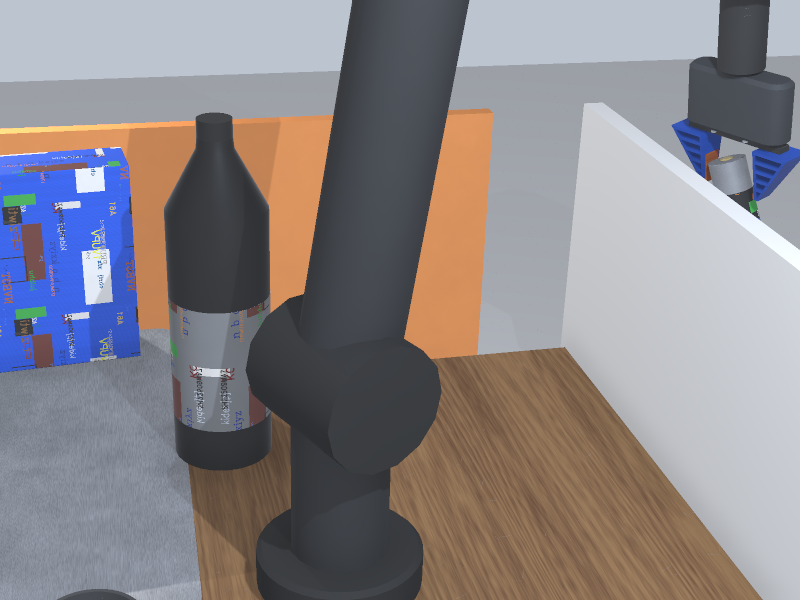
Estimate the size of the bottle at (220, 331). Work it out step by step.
Real span ≈ 31.6 cm
Endpoints: (212, 113), (226, 469)
Span in the image = √((226 − 212)² + (469 − 113)²) = 356 px
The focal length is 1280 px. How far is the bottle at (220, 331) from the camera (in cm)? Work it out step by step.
Depth = focal length × real span ÷ span in the image = 1280 × 31.6 ÷ 356 = 113.6 cm
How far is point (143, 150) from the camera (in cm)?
152.6
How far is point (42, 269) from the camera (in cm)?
124.9
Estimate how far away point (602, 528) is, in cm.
107.3
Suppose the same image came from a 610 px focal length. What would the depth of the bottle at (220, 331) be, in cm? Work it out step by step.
Depth = focal length × real span ÷ span in the image = 610 × 31.6 ÷ 356 = 54.1 cm
